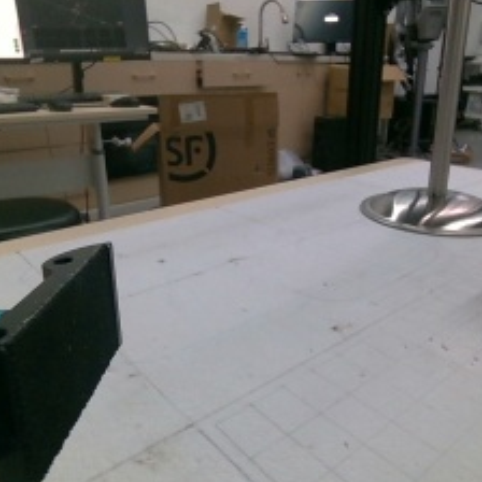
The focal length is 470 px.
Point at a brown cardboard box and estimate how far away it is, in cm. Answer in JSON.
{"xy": [218, 128], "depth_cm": 193.9}
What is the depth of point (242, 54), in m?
2.910
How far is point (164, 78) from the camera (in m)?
2.614
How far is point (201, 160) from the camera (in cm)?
196.6
